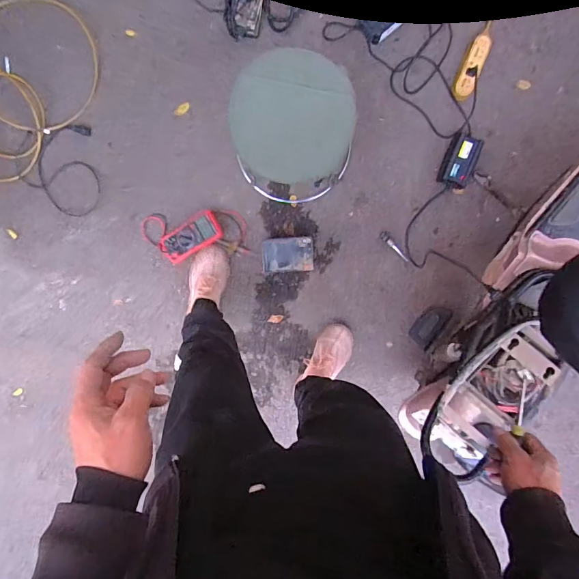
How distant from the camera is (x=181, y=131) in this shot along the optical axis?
3.926 ft

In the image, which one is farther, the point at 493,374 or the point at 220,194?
the point at 220,194

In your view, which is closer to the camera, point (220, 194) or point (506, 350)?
point (506, 350)

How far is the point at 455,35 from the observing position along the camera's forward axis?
109.3 cm

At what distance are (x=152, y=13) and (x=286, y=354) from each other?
1088 mm

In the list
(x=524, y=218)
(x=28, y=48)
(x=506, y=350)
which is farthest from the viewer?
(x=28, y=48)

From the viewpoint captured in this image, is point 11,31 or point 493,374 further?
point 11,31

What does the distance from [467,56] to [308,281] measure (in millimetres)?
768

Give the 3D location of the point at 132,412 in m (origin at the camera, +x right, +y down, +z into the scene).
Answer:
(-0.144, 0.113, 0.367)

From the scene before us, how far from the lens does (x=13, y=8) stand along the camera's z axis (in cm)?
110.8

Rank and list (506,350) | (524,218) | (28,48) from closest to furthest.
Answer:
(506,350), (524,218), (28,48)

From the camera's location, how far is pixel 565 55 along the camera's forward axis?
1114 mm

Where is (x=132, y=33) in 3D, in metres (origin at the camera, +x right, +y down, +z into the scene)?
(-0.454, -0.740, 1.156)

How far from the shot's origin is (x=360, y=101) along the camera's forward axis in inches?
45.67

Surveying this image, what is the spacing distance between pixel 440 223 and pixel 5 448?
164.6 cm

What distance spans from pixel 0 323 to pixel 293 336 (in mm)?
961

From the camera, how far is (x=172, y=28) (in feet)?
3.80

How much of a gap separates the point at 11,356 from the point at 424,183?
1436mm

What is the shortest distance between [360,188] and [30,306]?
3.687 feet

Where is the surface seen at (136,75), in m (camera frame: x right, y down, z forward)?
(-0.451, -0.630, 1.175)

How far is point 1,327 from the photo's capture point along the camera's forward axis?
1311 millimetres

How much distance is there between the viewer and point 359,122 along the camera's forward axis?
46.28 inches

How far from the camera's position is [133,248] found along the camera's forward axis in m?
1.26
